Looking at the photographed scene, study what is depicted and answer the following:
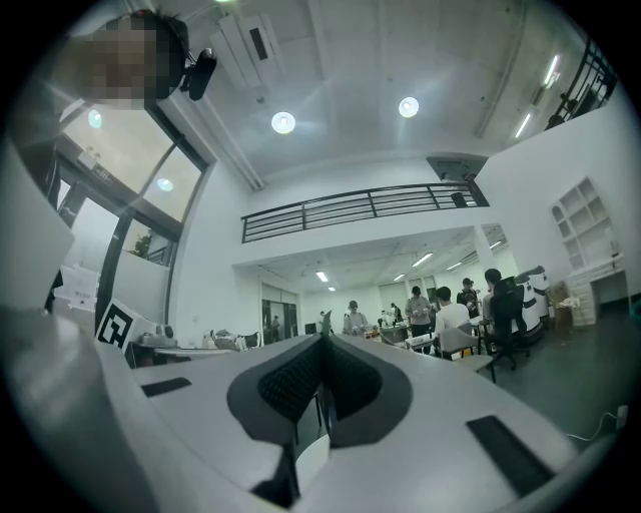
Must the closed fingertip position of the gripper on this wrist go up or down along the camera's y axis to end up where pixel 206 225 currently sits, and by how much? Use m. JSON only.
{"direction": "up", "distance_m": 0.771}

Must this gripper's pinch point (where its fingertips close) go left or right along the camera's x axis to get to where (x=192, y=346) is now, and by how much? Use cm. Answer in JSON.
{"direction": "left", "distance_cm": 212.6}

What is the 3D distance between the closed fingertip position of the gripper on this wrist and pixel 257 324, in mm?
4534

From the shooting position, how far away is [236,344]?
208.2 cm

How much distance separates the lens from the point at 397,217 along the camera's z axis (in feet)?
9.889

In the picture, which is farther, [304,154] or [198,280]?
[304,154]

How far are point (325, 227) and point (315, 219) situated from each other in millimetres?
463

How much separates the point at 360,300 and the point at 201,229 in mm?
6554

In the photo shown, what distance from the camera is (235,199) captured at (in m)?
3.734

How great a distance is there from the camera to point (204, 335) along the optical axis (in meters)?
1.837

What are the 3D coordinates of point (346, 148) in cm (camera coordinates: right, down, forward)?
(67.9, -315.5, 370.9)

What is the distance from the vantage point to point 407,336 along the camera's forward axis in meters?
4.717

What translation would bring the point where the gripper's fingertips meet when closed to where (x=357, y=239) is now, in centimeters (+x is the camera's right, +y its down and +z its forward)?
(71.4, -46.2, 289.6)

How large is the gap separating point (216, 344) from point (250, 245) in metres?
2.252

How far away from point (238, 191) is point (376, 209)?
380.6 centimetres

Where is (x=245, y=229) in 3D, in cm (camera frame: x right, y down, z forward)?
(-207.3, -82.6, 384.6)

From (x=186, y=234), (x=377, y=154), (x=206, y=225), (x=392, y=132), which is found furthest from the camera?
(x=377, y=154)

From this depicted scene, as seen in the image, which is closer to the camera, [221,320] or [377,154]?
[221,320]

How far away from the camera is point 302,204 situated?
369.7cm

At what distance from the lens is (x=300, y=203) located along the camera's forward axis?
370.7 cm

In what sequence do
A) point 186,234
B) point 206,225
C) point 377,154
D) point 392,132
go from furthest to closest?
point 377,154, point 392,132, point 206,225, point 186,234

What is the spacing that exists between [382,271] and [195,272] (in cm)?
611.8

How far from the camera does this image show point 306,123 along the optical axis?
3001mm

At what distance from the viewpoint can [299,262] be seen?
433.7 centimetres

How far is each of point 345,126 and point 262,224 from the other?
3.362 m

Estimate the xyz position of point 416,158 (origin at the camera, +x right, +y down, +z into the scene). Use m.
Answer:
(3.010, -3.248, 3.872)

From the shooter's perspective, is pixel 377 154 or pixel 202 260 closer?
pixel 202 260
